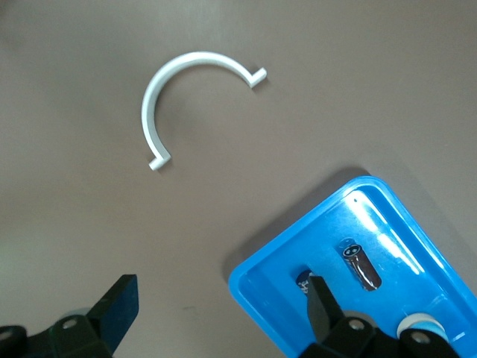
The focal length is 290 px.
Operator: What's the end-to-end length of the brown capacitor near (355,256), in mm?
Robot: A ruler laid along the brown capacitor near (355,256) would read about 70 millimeters.
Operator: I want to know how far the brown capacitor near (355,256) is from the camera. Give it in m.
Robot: Looking through the camera, the brown capacitor near (355,256) is about 0.397 meters away.
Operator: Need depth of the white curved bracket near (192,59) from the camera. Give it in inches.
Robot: The depth of the white curved bracket near (192,59) is 14.5 inches.
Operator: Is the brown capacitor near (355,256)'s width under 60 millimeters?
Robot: Yep.
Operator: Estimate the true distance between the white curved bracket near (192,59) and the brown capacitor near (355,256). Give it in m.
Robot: Straight-line distance, the white curved bracket near (192,59) to the brown capacitor near (355,256): 0.341 meters.
